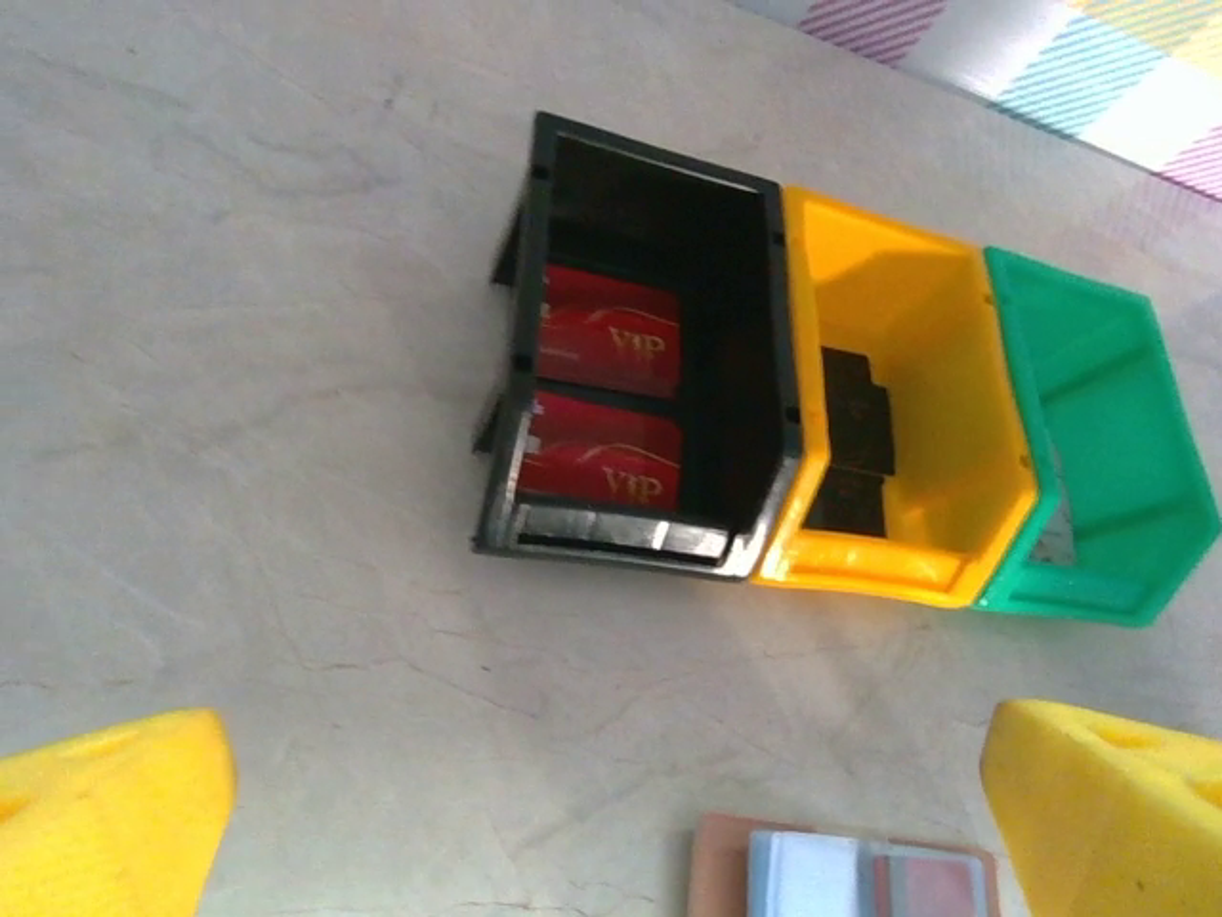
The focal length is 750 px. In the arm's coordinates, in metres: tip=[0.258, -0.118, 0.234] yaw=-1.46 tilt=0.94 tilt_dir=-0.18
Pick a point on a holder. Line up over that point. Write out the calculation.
Holder: pixel (841, 875)
Going straight down, the gripper lands at: (388, 786)
Gap right in the image: about 0.181 m
Gap up in the image: about -0.034 m
Image right, in the arm's axes = (cos(yaw), sin(yaw)) = (cos(-1.46), sin(-1.46)) = (0.111, -0.994)
Image up, in the arm's axes = (-sin(yaw), cos(yaw)) = (0.994, 0.111)
Move = gap right * image right + gap up * image up = 0.181 * (0.111, -0.994) + (-0.034) * (0.994, 0.111) = (-0.014, -0.184) m
New position = tip + move = (0.258, -0.118) + (-0.014, -0.184) = (0.244, -0.302) m
Length of the move = sqrt((-0.014)^2 + (-0.184)^2) = 0.185 m
Lined up to begin with (within 0.02 m)? 0.185 >= 0.02, so no
